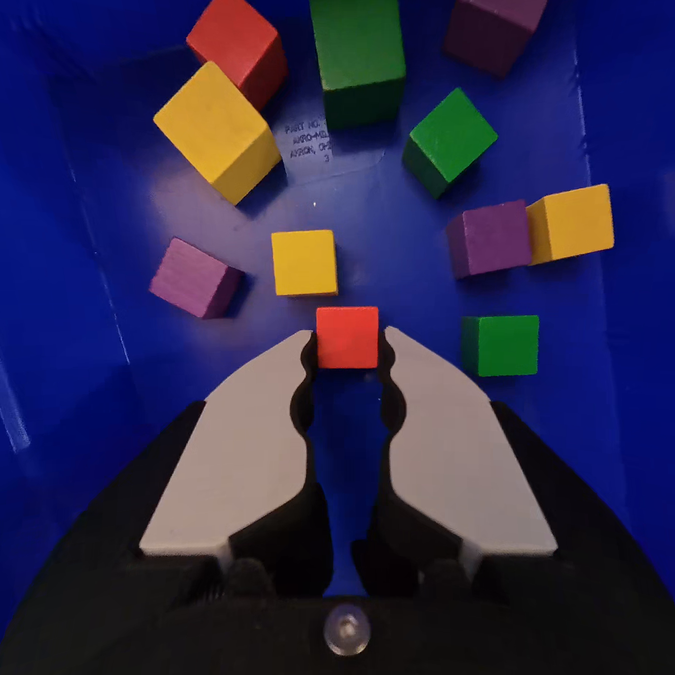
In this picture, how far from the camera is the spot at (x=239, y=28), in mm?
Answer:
121 millimetres
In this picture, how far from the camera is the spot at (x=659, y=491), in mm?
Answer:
131 millimetres
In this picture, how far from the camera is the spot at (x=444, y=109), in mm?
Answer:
122 millimetres
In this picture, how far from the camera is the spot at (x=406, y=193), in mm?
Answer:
143 millimetres
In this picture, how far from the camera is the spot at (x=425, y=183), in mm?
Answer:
140 millimetres
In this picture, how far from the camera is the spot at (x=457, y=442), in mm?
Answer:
79 millimetres
